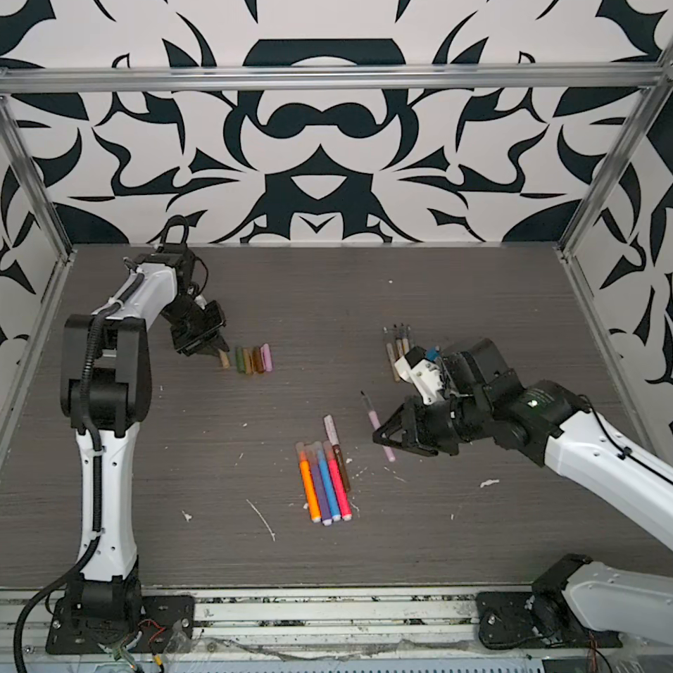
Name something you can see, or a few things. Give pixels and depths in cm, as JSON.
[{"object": "aluminium frame crossbar", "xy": [227, 77], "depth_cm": 97.2}]
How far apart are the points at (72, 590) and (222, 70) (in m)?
0.84
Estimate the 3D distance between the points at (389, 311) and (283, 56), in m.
0.54
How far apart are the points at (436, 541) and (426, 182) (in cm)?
70.8
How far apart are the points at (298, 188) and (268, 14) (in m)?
0.36
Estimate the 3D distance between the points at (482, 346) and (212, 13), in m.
0.68
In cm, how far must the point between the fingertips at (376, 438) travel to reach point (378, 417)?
3.1
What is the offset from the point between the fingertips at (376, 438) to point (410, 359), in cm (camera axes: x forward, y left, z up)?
-1.2, -4.6, 11.6
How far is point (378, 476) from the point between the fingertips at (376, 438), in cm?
15.8
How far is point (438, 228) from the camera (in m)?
1.25
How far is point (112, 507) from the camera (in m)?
0.64
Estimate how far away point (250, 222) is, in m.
1.22
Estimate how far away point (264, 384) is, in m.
1.01
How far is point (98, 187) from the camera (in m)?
1.14
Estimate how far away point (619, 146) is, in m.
1.06
